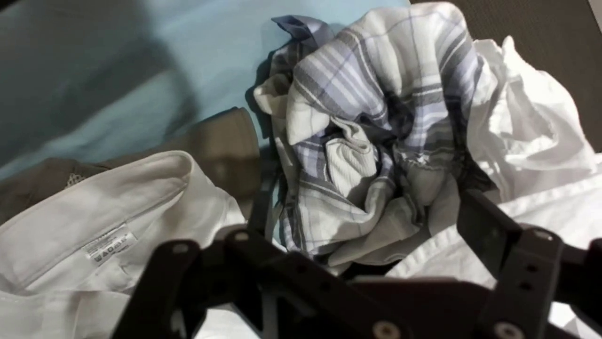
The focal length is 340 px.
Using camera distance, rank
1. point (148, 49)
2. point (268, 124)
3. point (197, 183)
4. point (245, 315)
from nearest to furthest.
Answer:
point (245, 315) < point (197, 183) < point (148, 49) < point (268, 124)

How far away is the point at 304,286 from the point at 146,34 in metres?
0.25

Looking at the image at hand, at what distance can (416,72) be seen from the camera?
24.7 cm

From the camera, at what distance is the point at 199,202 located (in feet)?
0.76

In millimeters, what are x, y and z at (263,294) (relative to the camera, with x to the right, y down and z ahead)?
(-11, 35, 98)

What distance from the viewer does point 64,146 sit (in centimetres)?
24.1

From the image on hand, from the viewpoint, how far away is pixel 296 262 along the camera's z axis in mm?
96

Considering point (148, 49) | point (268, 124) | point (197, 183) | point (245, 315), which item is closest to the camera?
point (245, 315)

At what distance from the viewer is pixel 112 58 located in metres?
0.26

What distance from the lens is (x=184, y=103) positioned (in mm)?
277

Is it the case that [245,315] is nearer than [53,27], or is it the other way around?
[245,315]

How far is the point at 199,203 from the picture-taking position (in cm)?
23.0

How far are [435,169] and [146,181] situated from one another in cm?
22.2

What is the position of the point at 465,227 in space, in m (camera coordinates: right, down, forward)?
(0.073, 0.025, 0.155)

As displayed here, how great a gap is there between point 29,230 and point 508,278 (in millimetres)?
252

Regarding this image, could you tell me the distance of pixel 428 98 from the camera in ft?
0.81

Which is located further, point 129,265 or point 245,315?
point 129,265

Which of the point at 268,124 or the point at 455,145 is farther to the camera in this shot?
the point at 268,124

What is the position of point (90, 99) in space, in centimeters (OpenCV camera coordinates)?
(-15.3, -5.1, 24.9)

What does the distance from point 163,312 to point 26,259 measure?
0.18 meters

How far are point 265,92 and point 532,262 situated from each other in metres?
0.24

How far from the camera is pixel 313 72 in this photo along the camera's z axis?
0.24 m

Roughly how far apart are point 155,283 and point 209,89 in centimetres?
22.0
